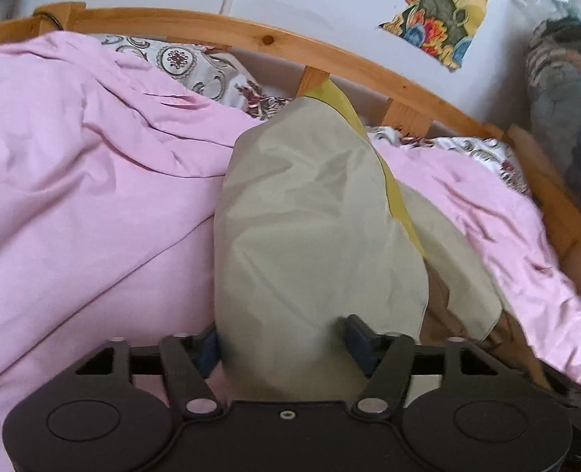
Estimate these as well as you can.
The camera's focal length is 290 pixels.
- The point at column 395, row 67 farther than the point at column 50, row 358 by?
- About 0.414 meters
- How far are the point at column 102, row 89 and the point at column 50, row 358 from each other?
- About 0.248 meters
- How much distance separates the camera from the point at column 457, row 176?
- About 0.446 meters
- What is the distance between the camera and the point at column 264, row 310?
- About 0.121 meters
